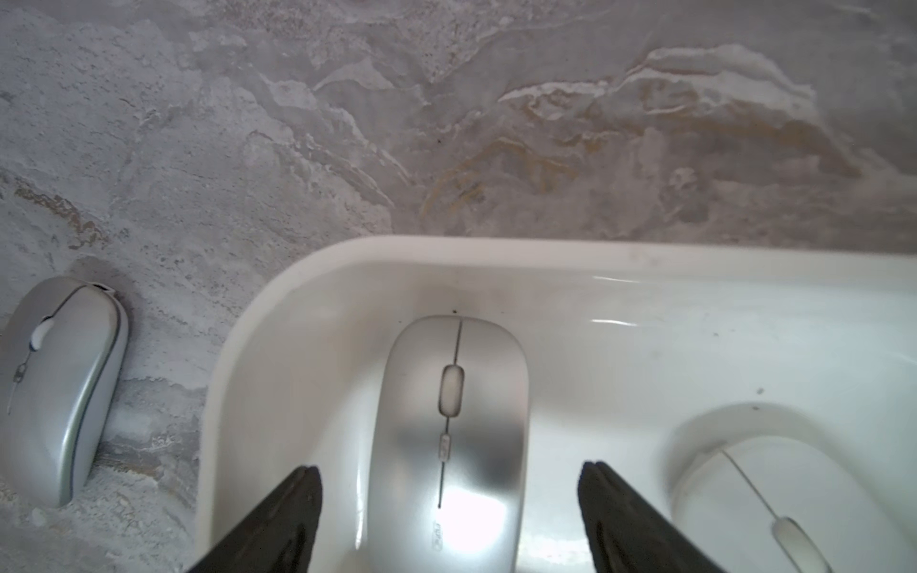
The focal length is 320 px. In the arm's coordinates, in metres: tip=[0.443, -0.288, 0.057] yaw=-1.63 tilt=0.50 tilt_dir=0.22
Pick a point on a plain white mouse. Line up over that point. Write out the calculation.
Plain white mouse: pixel (772, 508)
Where the gripper would land: (451, 471)
Error right in the image ~ 0.098 m
Error up in the image ~ -0.012 m
Image right, in the arm's axes = (cos(yaw), sin(yaw)) = (cos(-1.63), sin(-1.63)) = (-0.059, -0.998)
Image up, in the arm's axes = (-sin(yaw), cos(yaw)) = (0.998, -0.059)
Move = error right * image right + error up * image up = 0.098 * (-0.059, -0.998) + (-0.012) * (0.998, -0.059) = (-0.018, -0.097) m
Target = tip + move = (0.443, -0.288) + (-0.018, -0.097) = (0.425, -0.385) m
Length of the move = sqrt((-0.018)**2 + (-0.097)**2) = 0.099 m
Already lined up (within 0.02 m)? 0.099 >= 0.02, so no
